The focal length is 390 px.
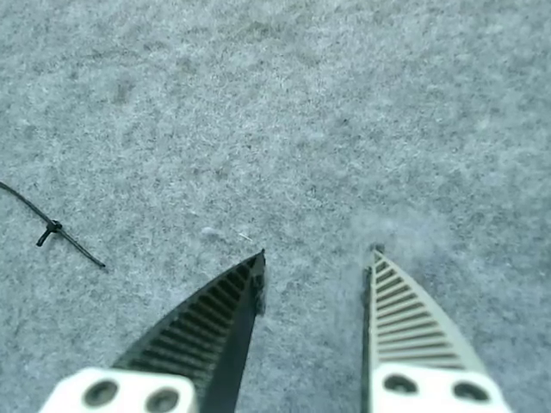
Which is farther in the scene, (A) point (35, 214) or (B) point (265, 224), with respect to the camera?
(A) point (35, 214)

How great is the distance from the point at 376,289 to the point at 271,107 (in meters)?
0.094

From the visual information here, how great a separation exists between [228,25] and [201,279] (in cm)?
11.6

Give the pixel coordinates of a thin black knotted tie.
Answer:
[52,227]

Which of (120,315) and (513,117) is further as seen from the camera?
(120,315)

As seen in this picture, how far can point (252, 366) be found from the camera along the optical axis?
6.22 inches

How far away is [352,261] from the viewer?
153mm

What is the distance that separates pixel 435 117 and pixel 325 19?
0.064 metres

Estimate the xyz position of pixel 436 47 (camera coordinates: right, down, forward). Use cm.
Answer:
(6.4, -6.3, 15.5)

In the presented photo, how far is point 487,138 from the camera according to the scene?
0.147 metres

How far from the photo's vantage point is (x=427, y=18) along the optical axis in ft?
0.518

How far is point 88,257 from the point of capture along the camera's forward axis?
0.184 metres

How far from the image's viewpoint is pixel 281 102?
0.555ft

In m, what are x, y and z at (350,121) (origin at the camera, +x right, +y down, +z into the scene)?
(0.031, -0.035, 0.160)

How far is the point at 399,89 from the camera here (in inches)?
6.19

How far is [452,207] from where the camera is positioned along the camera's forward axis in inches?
5.78

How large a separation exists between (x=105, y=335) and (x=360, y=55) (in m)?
0.166
